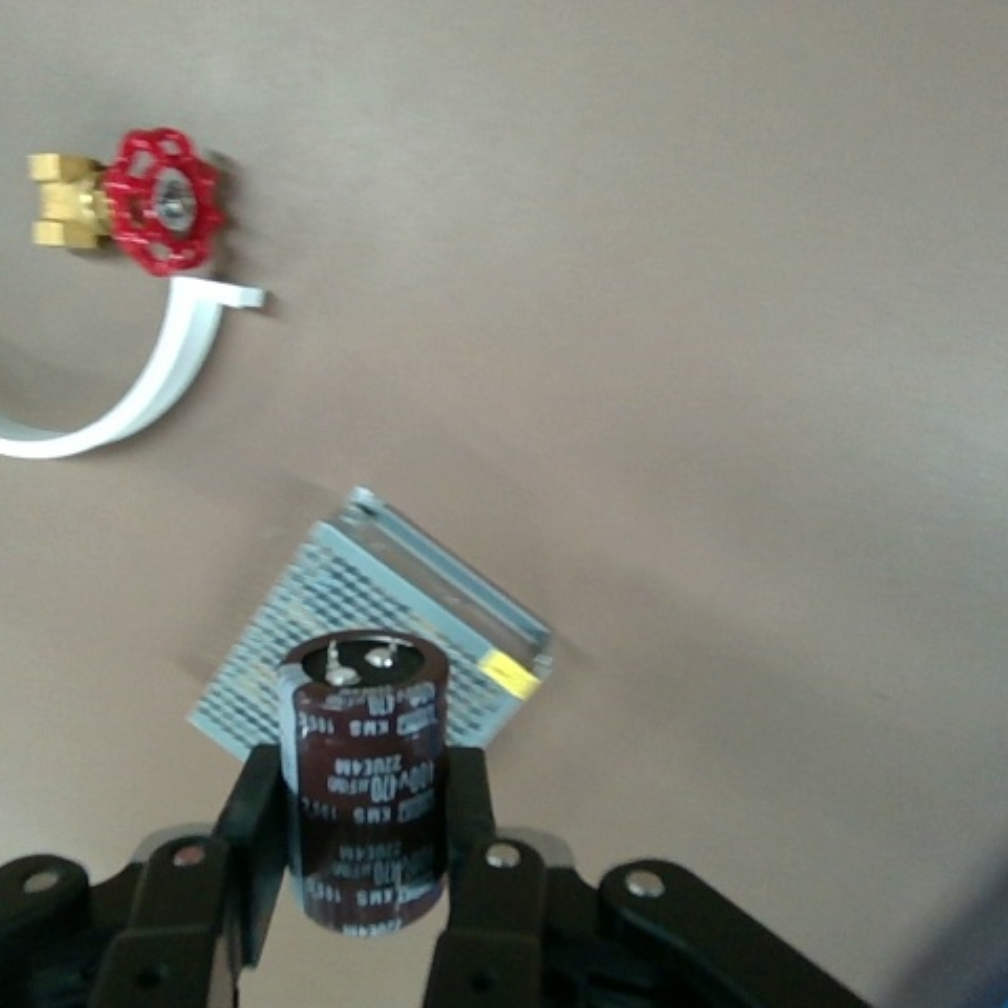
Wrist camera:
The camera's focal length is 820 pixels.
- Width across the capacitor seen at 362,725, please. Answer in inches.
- 1.1 in
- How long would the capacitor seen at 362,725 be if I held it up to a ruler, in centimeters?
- 5.2 cm
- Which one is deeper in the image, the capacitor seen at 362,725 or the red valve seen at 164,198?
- the red valve
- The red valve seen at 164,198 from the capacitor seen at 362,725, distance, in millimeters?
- 230 mm
